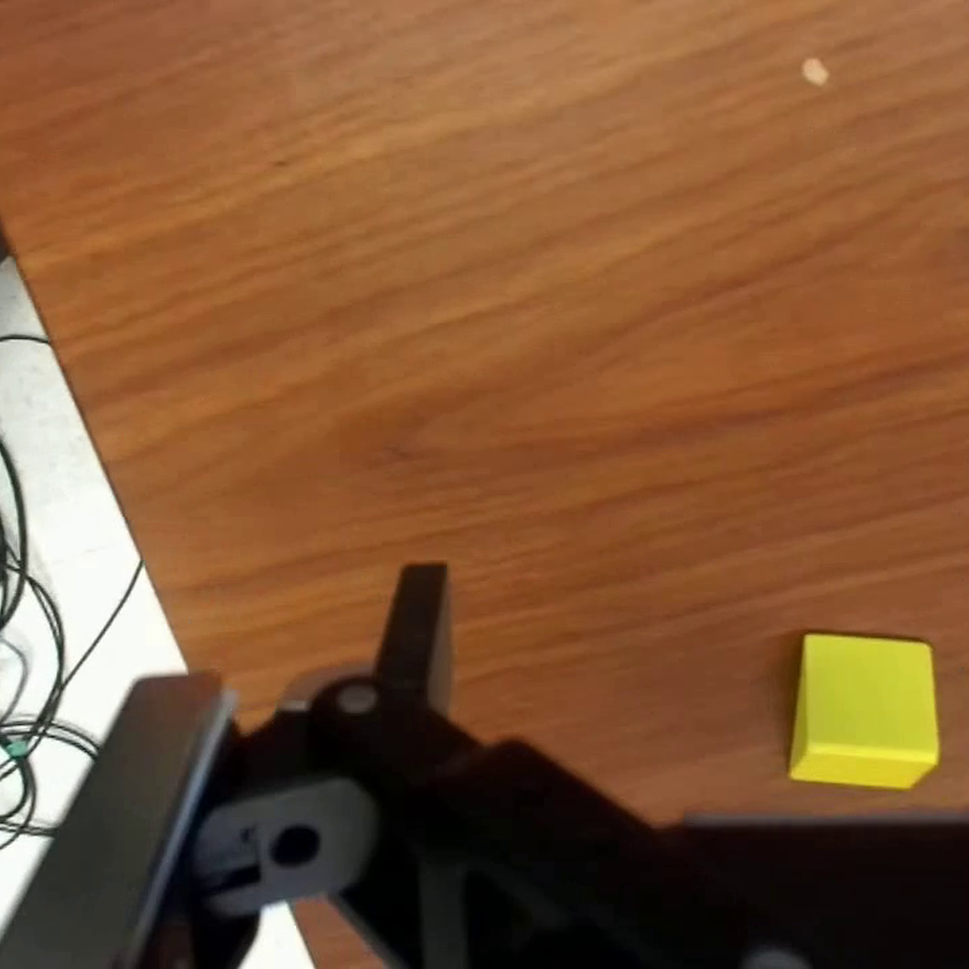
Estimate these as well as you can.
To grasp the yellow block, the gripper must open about 34 mm.
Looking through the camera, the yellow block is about 242 mm away.
